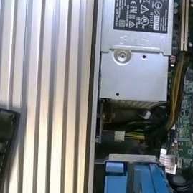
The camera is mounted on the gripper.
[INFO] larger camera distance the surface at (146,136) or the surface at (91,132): the surface at (146,136)
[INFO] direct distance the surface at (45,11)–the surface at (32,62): 3.2 inches
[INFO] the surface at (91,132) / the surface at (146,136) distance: 4.0 inches
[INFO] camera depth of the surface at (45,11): 17.5 inches
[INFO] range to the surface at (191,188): 15.3 inches
